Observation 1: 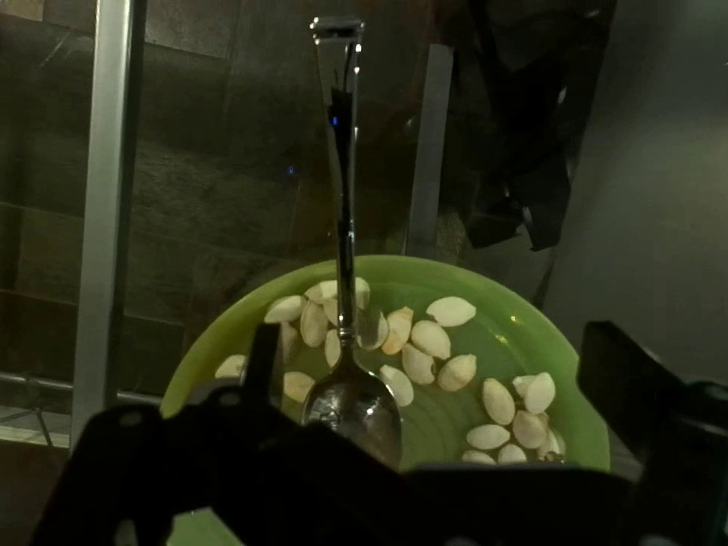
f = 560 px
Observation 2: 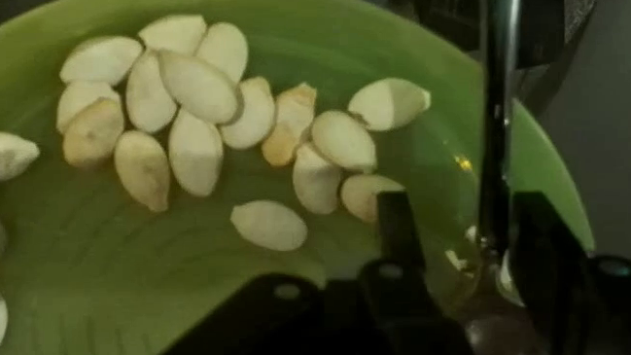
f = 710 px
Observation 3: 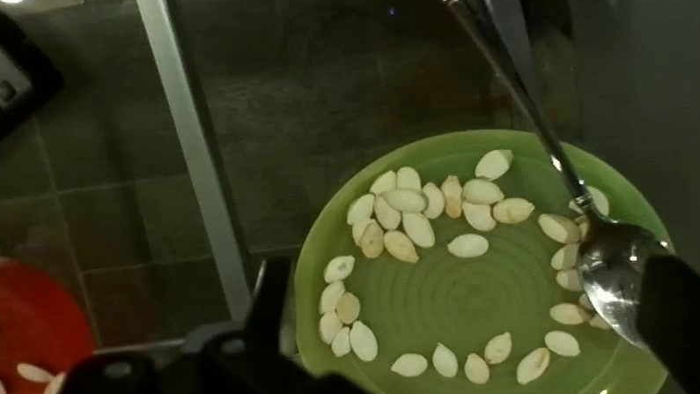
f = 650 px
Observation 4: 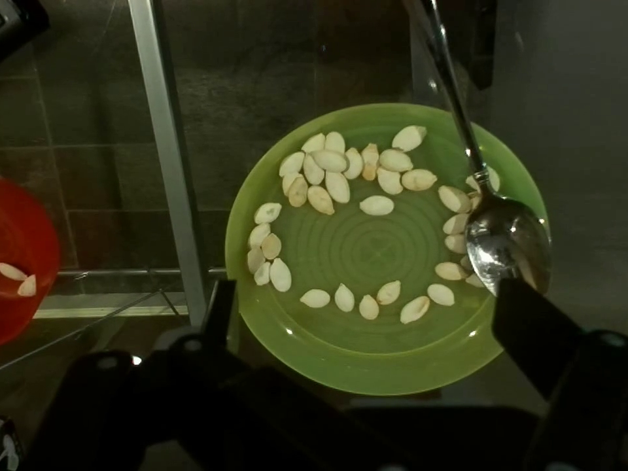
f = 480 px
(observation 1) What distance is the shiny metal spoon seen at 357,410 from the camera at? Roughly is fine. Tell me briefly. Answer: 212 millimeters.
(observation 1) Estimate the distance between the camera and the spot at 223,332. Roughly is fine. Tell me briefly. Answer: Close to 218 millimeters.
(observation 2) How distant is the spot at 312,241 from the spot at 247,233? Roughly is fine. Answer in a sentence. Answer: It comes to 17 millimeters.
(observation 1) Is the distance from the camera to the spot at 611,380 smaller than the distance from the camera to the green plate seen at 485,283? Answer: Yes.
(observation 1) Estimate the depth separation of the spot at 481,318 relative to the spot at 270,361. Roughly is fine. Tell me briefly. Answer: Around 101 millimeters deeper.
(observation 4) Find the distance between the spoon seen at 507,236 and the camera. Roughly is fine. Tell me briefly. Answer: About 263 millimeters from the camera.
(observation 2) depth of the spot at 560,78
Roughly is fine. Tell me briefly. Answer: Estimated at 186 millimeters.
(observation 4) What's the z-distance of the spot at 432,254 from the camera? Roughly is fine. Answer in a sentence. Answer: It's roughly 296 millimeters from the lens.
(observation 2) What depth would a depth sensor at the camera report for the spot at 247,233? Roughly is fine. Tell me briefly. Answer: Around 179 millimeters.
